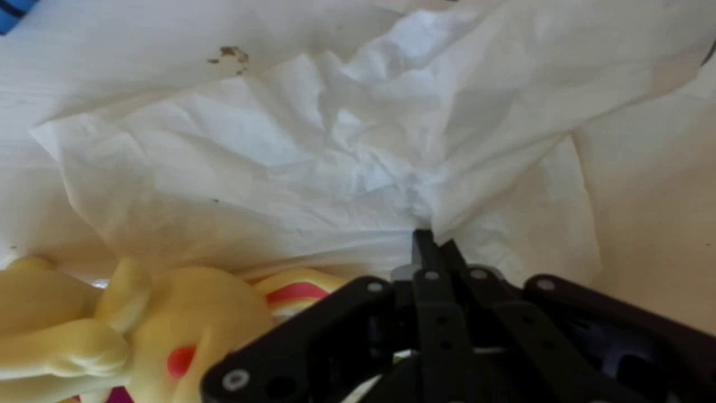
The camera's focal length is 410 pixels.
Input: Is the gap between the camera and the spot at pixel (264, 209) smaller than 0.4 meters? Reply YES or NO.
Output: YES
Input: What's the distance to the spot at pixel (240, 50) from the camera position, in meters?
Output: around 0.124 meters
